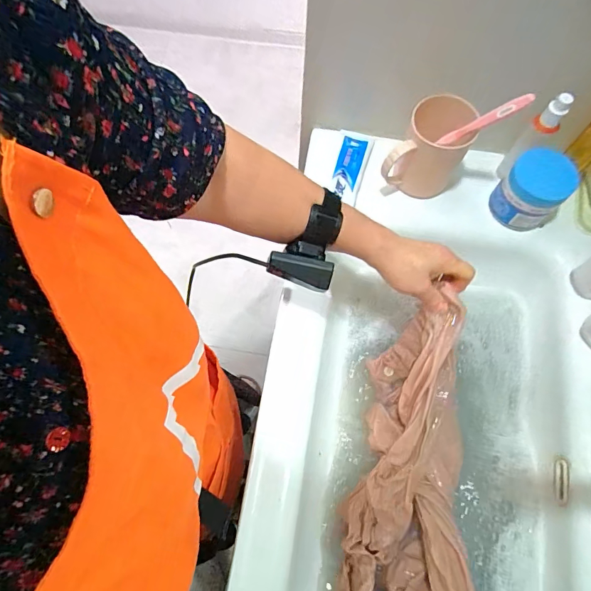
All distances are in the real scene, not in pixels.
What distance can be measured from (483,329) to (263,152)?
433mm

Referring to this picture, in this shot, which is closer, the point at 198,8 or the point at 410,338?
the point at 198,8

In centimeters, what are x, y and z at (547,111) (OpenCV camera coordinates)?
(30.9, -22.2, 54.0)

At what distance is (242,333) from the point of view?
1360 mm

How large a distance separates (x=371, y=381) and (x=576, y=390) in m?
0.264

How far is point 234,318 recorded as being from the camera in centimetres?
137.2

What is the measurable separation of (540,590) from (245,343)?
1028mm

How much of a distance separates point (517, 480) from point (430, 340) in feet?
0.749

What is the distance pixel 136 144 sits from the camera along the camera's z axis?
0.252m

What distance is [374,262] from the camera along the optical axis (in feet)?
1.509

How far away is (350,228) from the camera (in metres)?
0.441

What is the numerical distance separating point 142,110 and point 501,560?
0.616 m

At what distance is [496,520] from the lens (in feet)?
1.655

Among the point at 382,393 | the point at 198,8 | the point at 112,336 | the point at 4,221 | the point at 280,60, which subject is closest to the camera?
the point at 4,221

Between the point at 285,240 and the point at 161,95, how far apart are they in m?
0.197

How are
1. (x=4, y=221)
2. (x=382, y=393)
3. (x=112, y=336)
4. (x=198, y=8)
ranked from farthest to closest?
(x=382, y=393) → (x=198, y=8) → (x=112, y=336) → (x=4, y=221)

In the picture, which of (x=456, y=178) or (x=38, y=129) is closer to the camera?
(x=38, y=129)

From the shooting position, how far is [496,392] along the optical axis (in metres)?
0.584

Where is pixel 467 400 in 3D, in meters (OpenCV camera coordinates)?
(0.255, 0.160, 0.594)

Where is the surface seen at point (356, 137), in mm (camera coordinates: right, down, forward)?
(92, -236, 649)

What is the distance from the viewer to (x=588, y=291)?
54.0cm

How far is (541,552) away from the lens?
472mm

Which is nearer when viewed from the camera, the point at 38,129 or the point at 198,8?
the point at 38,129
